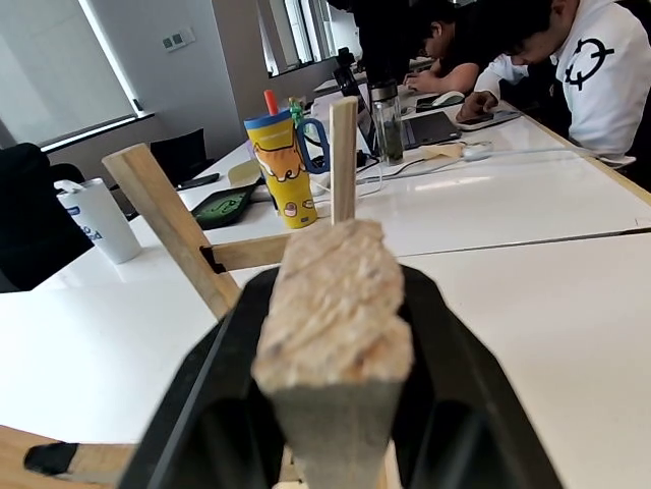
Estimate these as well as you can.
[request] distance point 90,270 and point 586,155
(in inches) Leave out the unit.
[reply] 40.8
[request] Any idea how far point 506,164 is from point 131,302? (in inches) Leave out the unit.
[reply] 29.1
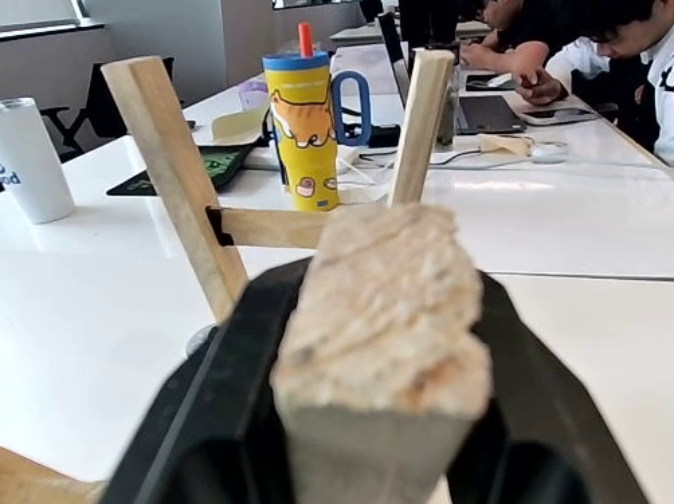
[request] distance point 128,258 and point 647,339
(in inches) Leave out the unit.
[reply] 20.5
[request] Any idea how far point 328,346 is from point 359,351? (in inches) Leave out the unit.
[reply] 0.2
